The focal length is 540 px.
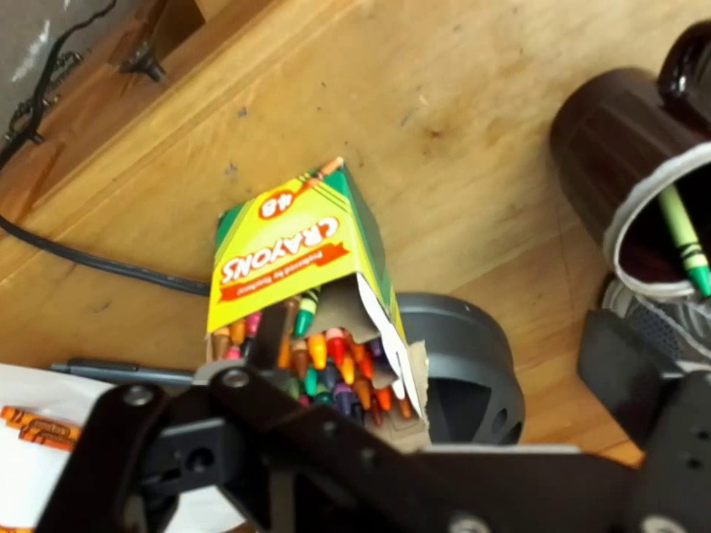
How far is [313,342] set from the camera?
0.724ft

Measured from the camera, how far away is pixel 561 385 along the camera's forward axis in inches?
16.97

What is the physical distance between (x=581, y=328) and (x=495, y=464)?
0.325 metres

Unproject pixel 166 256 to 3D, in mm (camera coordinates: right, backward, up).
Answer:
(-108, -304, 6)

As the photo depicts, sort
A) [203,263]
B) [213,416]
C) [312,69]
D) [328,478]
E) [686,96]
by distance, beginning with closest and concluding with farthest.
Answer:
1. [328,478]
2. [213,416]
3. [686,96]
4. [312,69]
5. [203,263]

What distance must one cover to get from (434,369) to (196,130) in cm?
18.2

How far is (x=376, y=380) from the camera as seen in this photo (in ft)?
0.717

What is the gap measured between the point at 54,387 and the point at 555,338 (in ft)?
1.119

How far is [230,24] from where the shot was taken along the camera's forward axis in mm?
274

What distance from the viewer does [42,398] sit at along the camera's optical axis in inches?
14.23

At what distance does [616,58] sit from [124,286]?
0.938 ft

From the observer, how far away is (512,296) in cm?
36.0

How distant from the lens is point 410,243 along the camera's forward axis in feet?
1.050

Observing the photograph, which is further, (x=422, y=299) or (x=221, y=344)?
(x=422, y=299)

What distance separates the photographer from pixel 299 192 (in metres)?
0.269

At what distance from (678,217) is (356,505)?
0.204 meters

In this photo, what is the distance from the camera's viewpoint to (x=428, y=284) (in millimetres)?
344

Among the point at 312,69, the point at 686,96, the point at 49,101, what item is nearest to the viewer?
the point at 686,96

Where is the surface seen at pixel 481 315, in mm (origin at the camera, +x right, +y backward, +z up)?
(82, -359, -32)

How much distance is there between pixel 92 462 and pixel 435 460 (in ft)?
0.186

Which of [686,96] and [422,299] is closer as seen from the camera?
[686,96]

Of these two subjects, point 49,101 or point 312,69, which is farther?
point 49,101

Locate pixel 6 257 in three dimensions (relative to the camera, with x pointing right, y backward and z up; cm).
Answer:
(-19.7, -29.7, 0.5)
